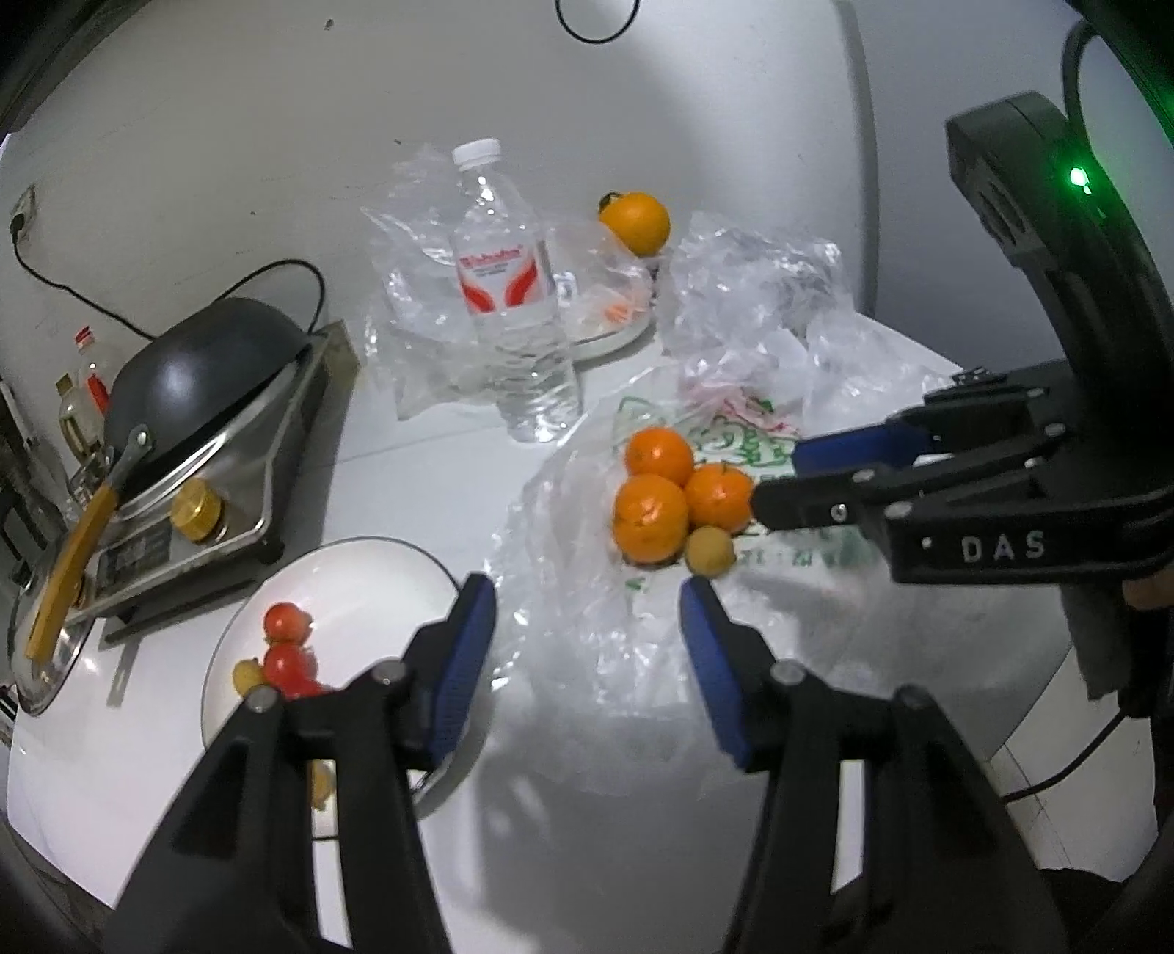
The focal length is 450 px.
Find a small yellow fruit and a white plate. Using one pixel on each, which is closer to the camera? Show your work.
Small yellow fruit: pixel (706, 548), depth ≈ 21.4 cm
White plate: pixel (368, 591), depth ≈ 23.6 cm
Compare the depths: 21.4 < 23.6
Closer: small yellow fruit
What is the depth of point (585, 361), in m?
0.444
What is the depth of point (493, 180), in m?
0.246
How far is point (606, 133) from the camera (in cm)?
51.1
